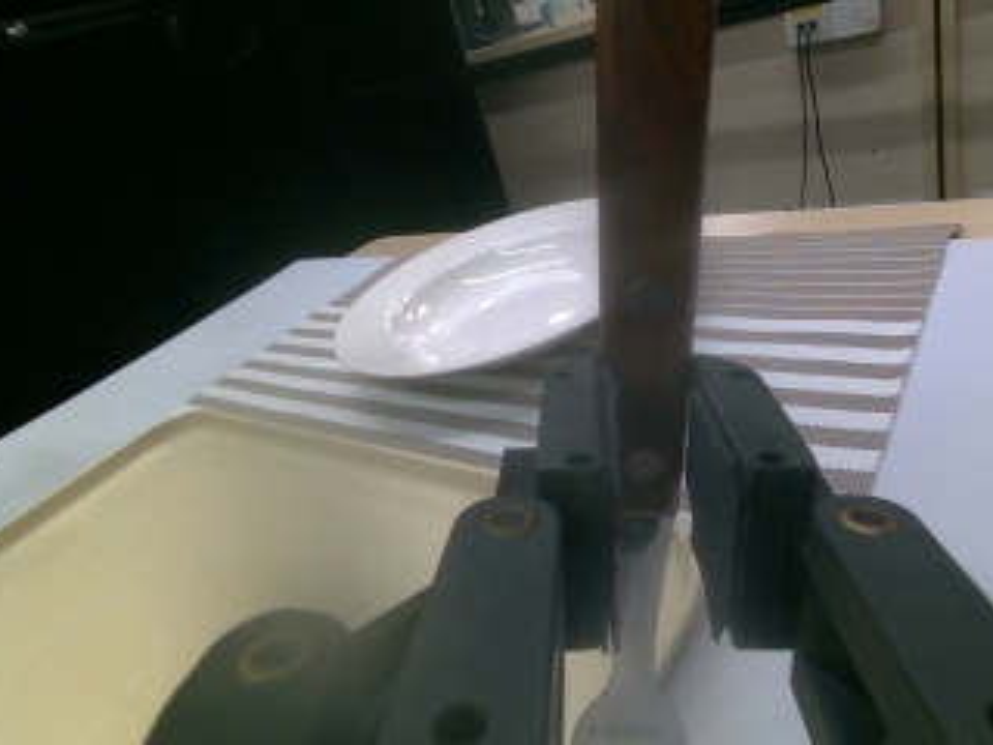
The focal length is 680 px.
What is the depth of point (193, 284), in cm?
133.3
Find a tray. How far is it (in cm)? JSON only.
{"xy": [240, 519], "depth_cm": 32.1}
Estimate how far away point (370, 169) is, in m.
1.403
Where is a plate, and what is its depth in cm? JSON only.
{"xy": [498, 293], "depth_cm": 45.4}
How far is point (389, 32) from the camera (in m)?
1.290
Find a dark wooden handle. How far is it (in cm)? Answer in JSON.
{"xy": [653, 32], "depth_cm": 7.5}
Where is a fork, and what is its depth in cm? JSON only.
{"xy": [643, 709], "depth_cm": 9.8}
